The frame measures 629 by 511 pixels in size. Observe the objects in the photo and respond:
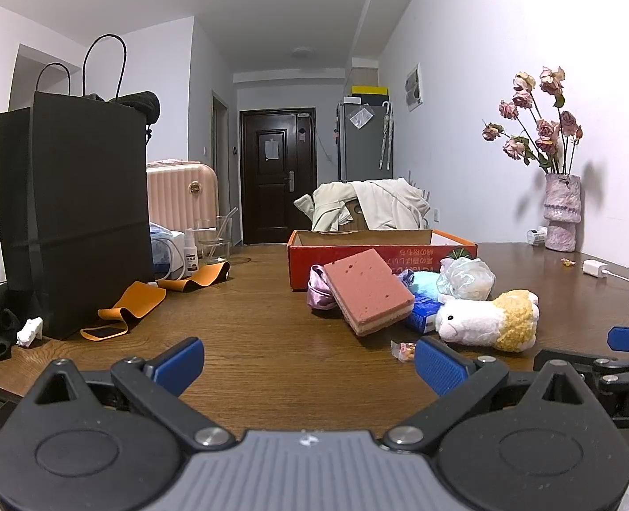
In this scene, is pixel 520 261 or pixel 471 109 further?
pixel 471 109

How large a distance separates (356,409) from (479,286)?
213mm

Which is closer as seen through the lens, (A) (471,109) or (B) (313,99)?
(A) (471,109)

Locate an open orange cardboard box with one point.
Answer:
[382, 246]

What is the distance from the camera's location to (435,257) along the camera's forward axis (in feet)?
1.745

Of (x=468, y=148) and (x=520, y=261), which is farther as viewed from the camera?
(x=468, y=148)

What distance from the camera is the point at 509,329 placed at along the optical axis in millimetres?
292

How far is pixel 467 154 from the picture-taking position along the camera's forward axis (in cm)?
165.4

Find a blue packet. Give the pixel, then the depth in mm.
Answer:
[423, 312], 376 mm

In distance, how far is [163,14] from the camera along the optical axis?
92.14 inches

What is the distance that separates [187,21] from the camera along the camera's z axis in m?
2.500

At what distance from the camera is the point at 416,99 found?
234.7 cm

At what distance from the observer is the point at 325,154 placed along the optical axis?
492.1 cm

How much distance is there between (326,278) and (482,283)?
19.0 centimetres

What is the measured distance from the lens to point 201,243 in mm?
743

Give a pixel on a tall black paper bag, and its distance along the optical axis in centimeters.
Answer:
(76, 224), 36.5 centimeters

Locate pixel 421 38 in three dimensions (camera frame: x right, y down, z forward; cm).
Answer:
(82.3, -166.8, 205.3)

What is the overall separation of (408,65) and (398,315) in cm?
279.6

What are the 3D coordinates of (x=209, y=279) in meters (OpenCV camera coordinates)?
(-0.194, 0.044, 0.594)

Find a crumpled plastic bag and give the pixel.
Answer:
(466, 277)

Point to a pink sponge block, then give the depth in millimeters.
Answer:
(366, 295), 360 millimeters

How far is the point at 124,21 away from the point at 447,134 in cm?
315.2
